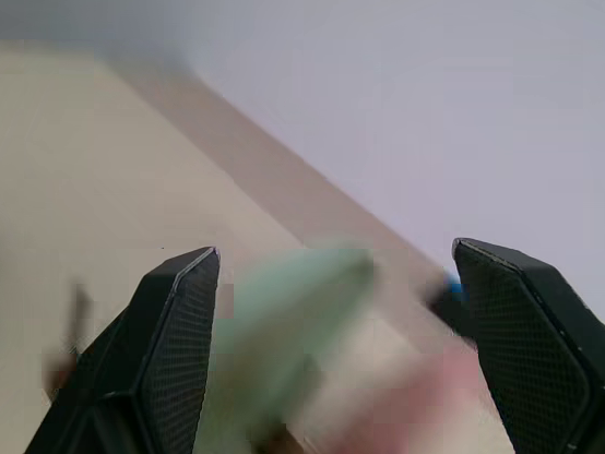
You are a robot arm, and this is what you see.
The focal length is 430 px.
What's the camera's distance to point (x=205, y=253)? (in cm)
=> 9 cm.
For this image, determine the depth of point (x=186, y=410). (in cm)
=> 7 cm.
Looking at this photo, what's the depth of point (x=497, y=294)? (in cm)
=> 8 cm.
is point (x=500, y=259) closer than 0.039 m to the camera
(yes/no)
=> No.
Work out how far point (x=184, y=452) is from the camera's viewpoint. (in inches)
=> 3 in.
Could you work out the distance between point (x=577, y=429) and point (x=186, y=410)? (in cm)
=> 6 cm.
